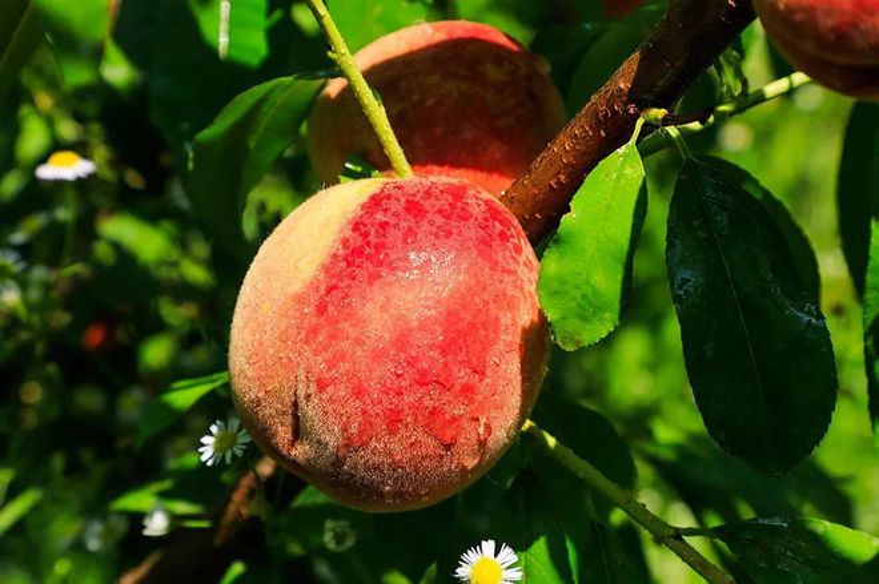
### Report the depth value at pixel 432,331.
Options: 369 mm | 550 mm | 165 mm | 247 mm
369 mm

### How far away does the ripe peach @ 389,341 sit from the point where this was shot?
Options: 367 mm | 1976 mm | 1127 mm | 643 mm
367 mm

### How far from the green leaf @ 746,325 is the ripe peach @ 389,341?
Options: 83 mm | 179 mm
83 mm

